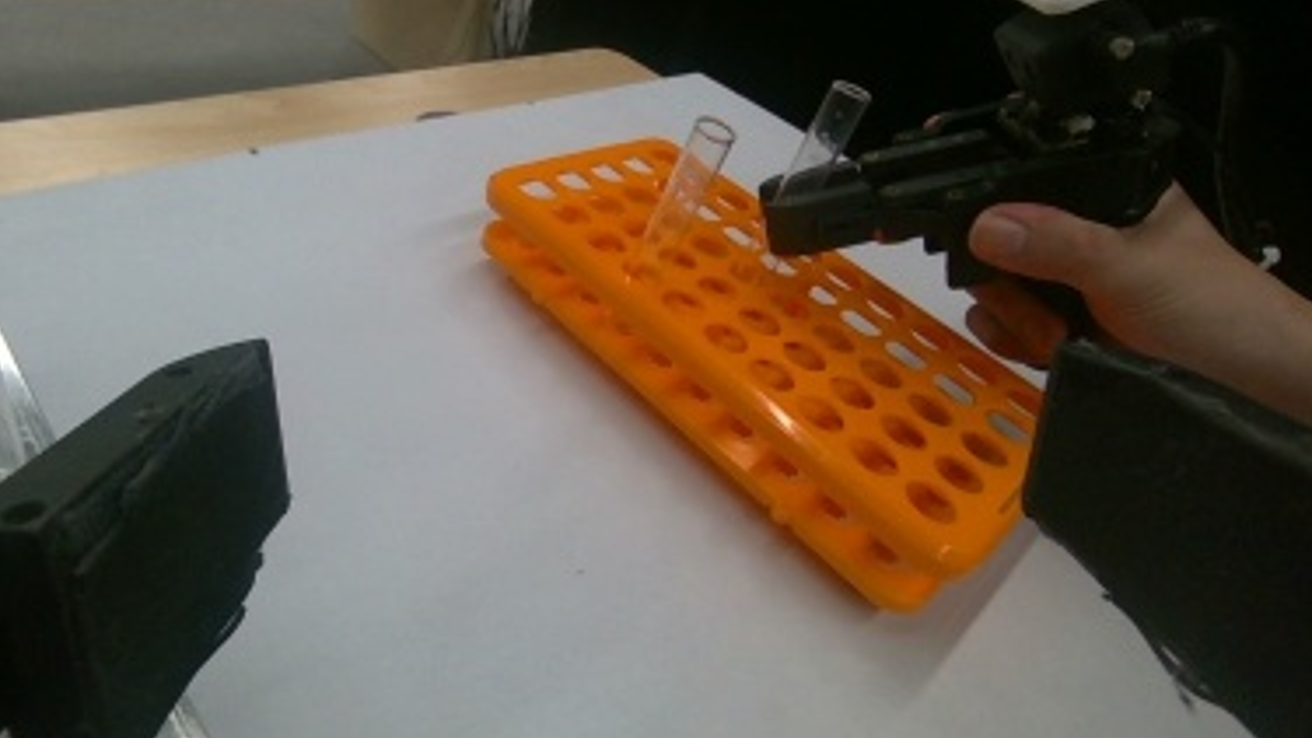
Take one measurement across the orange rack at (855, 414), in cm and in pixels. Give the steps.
Physical span ~ 24.1 cm
Edges: (555, 158), (1001, 535)
Span in the image = sqrt((1001 - 555)**2 + (535 - 158)**2) = 584 px
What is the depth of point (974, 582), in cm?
29.0
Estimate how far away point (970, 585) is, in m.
0.289
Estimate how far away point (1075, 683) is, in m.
0.265
